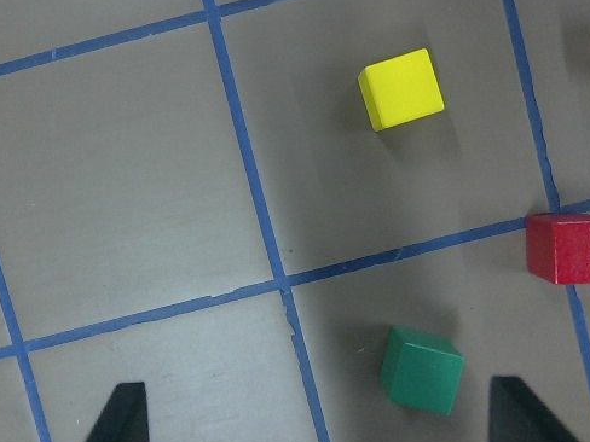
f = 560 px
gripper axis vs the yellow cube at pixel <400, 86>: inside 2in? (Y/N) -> N.
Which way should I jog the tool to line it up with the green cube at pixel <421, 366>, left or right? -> Right.
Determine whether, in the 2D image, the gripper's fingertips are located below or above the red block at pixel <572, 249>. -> Below.
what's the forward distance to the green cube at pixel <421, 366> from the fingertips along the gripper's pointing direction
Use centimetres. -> 26.3cm.
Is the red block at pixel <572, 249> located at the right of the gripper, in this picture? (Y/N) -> Y.
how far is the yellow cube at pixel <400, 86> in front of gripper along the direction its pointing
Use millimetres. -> 278mm.
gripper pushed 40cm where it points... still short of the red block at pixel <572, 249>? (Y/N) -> N.
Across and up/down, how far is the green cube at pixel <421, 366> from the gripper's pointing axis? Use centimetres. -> 10.2cm right, 10.9cm down.
